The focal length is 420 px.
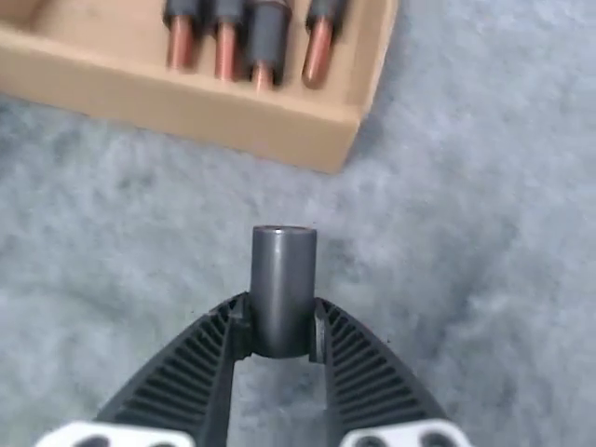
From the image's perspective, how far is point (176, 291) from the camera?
0.154 m

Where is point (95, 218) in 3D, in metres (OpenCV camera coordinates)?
(-0.080, -0.002, 0.160)

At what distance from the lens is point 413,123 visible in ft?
0.645

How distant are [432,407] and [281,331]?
0.144ft

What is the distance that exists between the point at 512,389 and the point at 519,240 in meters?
0.060

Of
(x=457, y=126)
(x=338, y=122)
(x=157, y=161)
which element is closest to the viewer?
(x=338, y=122)

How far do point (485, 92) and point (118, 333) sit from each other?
0.196m

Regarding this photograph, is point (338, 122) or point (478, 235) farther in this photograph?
point (478, 235)

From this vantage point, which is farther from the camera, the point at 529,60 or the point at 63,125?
the point at 529,60

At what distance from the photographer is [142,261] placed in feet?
0.512

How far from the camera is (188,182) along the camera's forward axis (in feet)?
0.557

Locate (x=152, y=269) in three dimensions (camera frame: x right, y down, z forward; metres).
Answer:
(-0.057, 0.017, 0.155)

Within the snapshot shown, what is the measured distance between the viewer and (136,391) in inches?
3.13

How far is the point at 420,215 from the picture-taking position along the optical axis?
0.177 meters

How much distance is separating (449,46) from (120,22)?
0.531 ft

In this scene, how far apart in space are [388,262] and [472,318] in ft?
0.126

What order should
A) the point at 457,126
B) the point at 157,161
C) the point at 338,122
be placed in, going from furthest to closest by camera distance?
the point at 457,126, the point at 157,161, the point at 338,122

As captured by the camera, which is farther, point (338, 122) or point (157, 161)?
point (157, 161)

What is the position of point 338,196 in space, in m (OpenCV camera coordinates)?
(0.013, -0.012, 0.176)

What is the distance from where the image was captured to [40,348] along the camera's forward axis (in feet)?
0.463

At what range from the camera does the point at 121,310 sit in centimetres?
14.9

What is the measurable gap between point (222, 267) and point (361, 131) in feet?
0.288

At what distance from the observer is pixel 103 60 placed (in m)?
0.146
